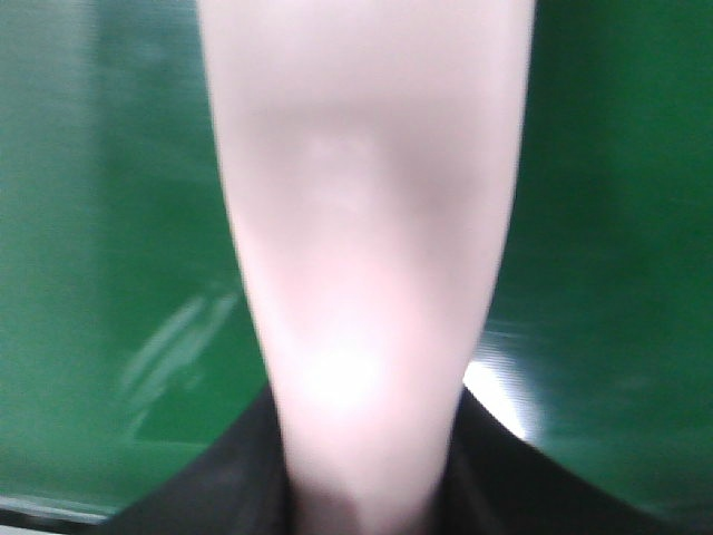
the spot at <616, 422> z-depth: 18.7 cm
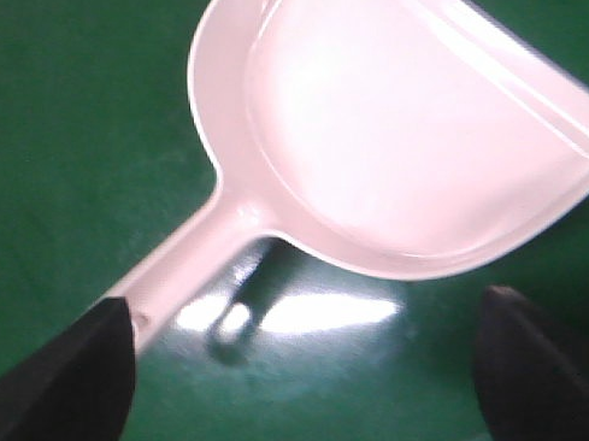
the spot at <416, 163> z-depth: 33.4 cm
